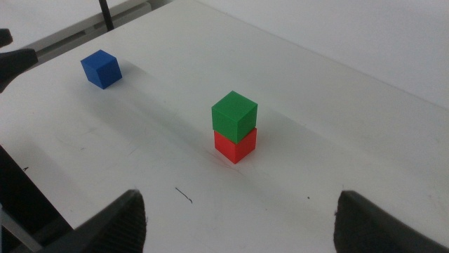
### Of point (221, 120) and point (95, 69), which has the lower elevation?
point (95, 69)

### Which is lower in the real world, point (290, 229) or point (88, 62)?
point (290, 229)

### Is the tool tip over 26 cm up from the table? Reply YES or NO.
YES

